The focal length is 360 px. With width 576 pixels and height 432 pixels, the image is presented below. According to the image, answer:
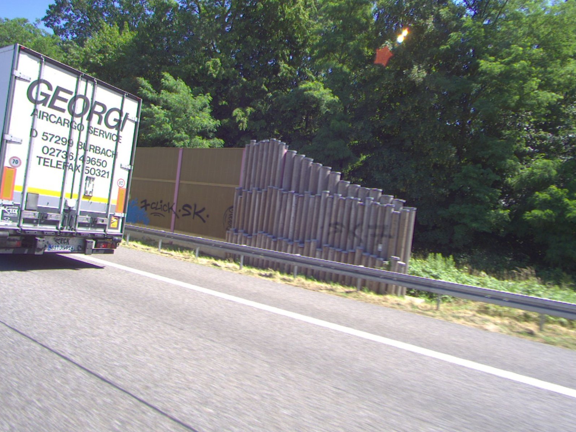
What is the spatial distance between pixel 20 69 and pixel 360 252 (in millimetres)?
9887

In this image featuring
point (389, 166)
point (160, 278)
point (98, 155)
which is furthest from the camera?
point (389, 166)

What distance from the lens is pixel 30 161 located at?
559 cm

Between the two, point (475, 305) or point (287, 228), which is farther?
point (287, 228)

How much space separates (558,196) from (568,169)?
2.72m

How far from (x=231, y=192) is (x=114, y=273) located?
857 centimetres

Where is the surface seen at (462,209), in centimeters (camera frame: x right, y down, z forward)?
(1049, -38, 2167)

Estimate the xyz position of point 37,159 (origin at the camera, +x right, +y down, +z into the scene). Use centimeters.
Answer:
(-385, -83, 537)

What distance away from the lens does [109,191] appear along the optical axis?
6.86 meters

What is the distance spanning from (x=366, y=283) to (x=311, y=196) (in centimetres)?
365

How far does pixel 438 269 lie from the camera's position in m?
15.8

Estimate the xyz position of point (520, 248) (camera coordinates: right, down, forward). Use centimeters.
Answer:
(1572, 211, 2446)

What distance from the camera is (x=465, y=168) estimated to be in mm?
21028

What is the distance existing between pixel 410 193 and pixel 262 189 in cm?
1182

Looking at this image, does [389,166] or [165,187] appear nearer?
[165,187]

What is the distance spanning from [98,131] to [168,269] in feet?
12.8

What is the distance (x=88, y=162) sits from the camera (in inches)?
255

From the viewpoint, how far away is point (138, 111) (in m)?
7.37

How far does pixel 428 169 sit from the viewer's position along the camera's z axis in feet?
74.7

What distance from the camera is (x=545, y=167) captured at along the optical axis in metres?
20.3

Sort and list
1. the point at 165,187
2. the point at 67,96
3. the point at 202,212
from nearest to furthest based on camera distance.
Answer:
the point at 67,96 < the point at 202,212 < the point at 165,187

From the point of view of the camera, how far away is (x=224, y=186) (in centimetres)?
1597

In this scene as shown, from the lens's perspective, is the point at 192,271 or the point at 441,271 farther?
the point at 441,271
